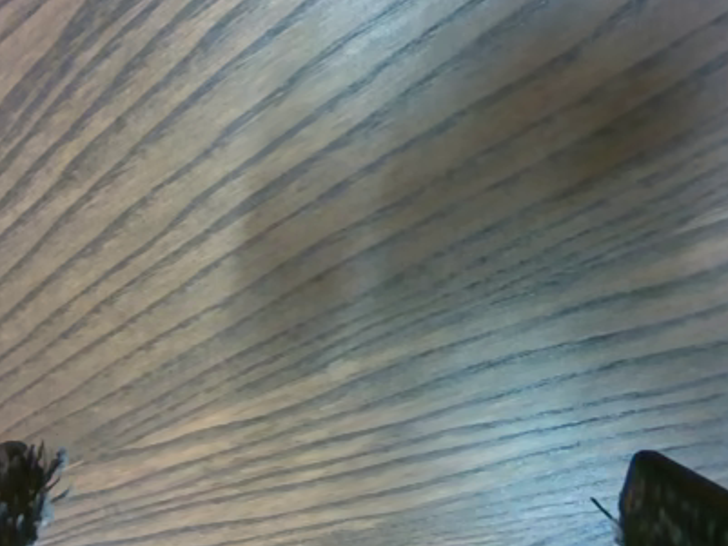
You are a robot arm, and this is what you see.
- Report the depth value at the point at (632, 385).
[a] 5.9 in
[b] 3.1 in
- [a] 5.9 in
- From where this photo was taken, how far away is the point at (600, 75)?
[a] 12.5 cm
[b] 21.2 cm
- [a] 12.5 cm
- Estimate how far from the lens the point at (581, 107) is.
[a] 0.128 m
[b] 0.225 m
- [a] 0.128 m
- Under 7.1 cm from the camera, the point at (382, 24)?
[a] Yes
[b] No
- [b] No
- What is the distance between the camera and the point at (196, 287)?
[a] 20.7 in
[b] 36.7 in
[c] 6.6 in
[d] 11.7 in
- [c] 6.6 in
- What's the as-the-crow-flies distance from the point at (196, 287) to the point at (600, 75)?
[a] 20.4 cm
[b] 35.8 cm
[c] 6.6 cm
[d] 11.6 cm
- [d] 11.6 cm
